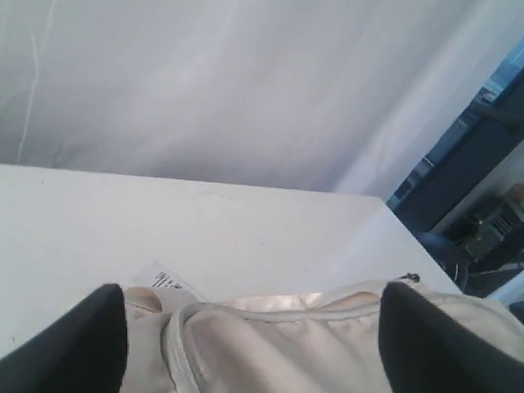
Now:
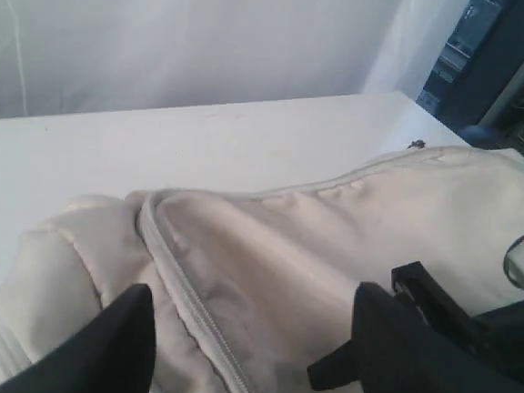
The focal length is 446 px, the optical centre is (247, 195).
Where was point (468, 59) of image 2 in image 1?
[431, 167]
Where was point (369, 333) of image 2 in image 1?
on the gripper
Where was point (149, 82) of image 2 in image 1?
[151, 147]
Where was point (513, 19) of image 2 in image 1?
[476, 142]
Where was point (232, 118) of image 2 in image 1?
[224, 197]
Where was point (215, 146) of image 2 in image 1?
[205, 225]
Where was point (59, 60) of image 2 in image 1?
[69, 112]
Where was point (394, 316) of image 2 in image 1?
on the gripper
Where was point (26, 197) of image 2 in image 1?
[9, 253]
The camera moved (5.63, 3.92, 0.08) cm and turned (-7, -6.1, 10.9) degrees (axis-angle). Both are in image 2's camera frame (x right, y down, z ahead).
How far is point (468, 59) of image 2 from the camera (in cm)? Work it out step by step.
Same point in image 1: (431, 167)
Lens distortion: small
Without the rotation = (431, 167) rotated by (7, 6.1, -10.9) degrees = (479, 67)
Shift in x = 479 - 468 = 11 px
Pixels from centre = 479 - 247 = 232 px
Depth = (focal length × move right - pixels from centre × move ahead) / shift = (446 × 5.63 - 232 × 0.08) / 11 = (2510.98 - 18.56) / 11 = 2492.42 / 11 = 226.6 cm
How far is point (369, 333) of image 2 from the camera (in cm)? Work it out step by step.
Same point in image 1: it moves with the camera, so can't triangulate
Depth ≈ 10.4 cm
